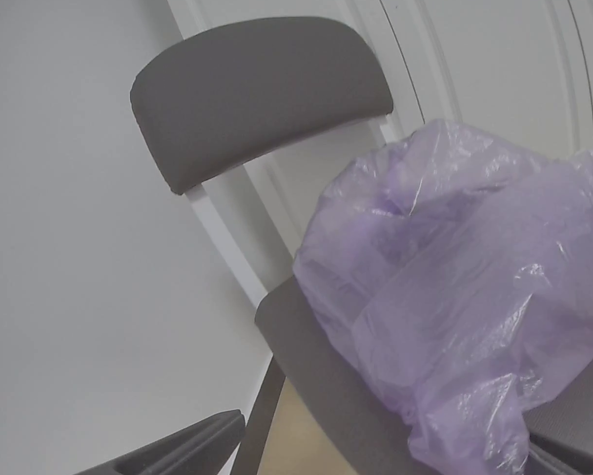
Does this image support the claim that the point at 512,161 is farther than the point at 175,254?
No

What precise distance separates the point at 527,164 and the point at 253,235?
0.775 metres

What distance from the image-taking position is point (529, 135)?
1.237ft

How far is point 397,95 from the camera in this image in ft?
1.464

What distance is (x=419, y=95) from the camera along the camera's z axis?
432mm

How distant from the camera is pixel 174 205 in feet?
2.176

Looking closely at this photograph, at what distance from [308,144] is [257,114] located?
0.226m

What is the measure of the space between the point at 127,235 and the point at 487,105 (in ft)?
2.545

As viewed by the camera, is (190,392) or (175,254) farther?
(175,254)

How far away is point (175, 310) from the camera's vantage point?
0.554m

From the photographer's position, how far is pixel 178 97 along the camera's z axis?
11.61 inches

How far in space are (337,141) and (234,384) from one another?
2.063 feet

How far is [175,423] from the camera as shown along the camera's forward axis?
1.378 ft

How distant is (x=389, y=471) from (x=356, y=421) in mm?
36

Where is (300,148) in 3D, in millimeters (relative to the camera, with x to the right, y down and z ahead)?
(4, -191, 547)

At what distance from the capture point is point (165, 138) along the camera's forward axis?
0.961 feet

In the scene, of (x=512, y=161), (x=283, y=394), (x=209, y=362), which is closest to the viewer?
(x=512, y=161)

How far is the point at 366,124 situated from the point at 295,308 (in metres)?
0.385

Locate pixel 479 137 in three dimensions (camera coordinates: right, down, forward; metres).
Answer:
(0.186, -0.118, 0.222)

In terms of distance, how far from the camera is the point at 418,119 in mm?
451

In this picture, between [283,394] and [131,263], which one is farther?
[283,394]

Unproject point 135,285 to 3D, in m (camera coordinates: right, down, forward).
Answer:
(-0.338, 0.084, 0.494)

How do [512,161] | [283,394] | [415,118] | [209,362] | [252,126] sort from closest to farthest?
[512,161] → [252,126] → [415,118] → [209,362] → [283,394]
